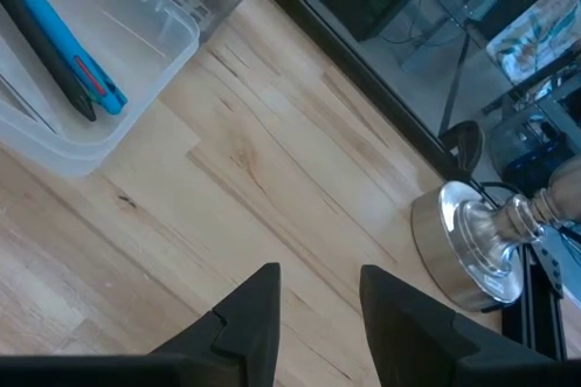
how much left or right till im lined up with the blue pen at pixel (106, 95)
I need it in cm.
The lateral move that lines the hand up with the blue pen at pixel (106, 95) is 11.1 centimetres left.
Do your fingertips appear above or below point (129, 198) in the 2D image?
The fingertips appear below point (129, 198) in the 2D image.
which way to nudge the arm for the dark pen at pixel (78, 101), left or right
For alignment with the dark pen at pixel (78, 101), the direction of travel is left.
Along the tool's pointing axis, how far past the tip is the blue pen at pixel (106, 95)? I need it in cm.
Only counting the approach direction, the blue pen at pixel (106, 95) is forward of the fingertip plane by 12.2 centimetres.
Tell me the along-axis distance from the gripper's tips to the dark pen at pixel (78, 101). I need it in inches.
In the gripper's forward direction, the gap from the tips to the dark pen at pixel (78, 101) measures 4.7 inches.
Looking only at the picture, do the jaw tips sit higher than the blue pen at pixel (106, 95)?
No.
